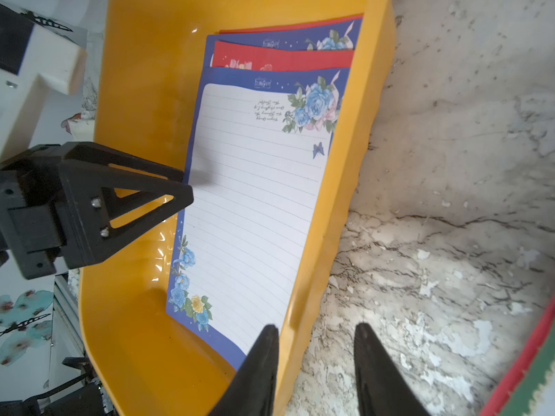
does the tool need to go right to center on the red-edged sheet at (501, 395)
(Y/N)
Y
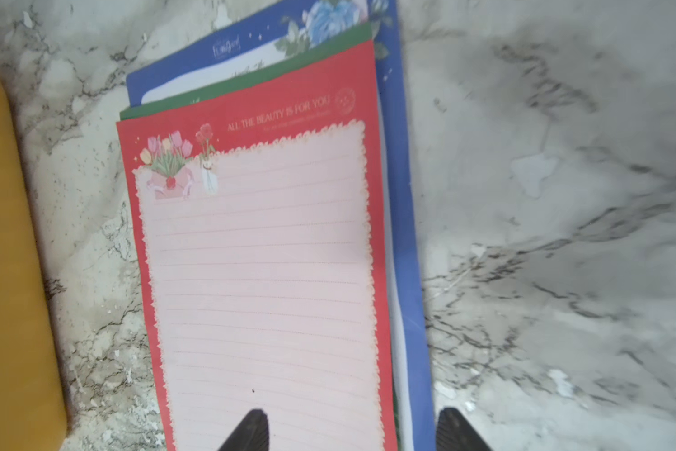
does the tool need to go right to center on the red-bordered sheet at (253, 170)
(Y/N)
N
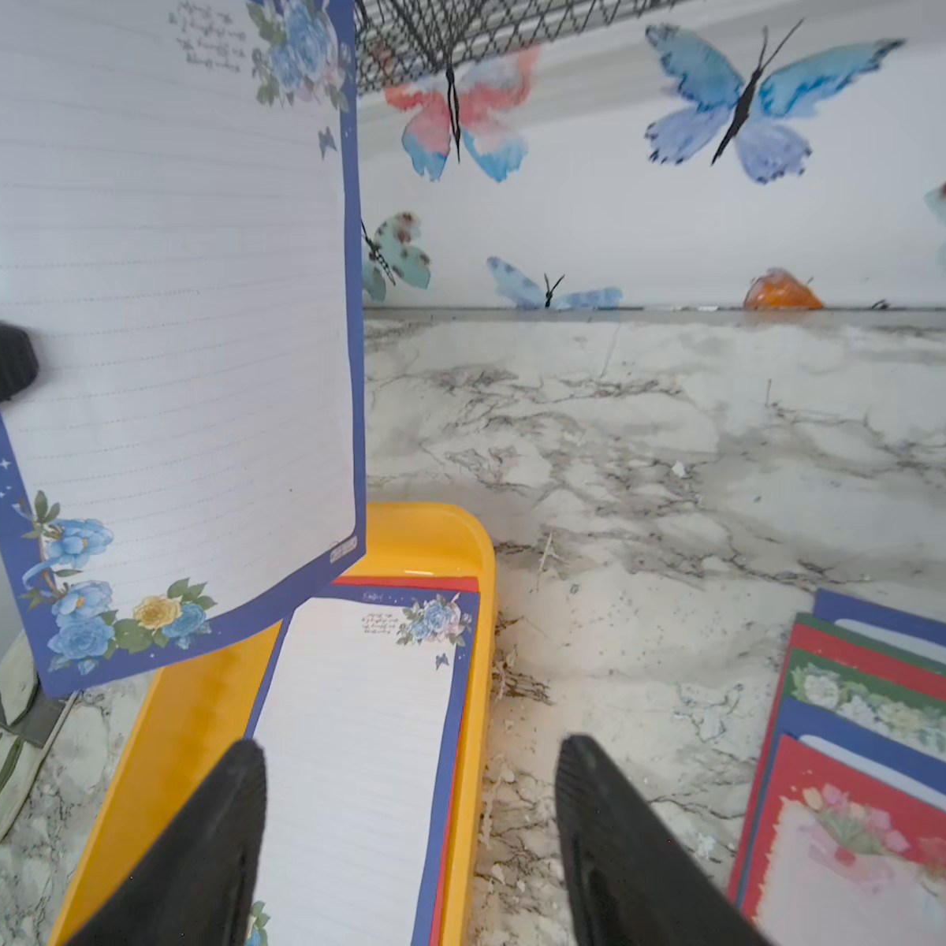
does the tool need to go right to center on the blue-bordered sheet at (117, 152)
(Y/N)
N
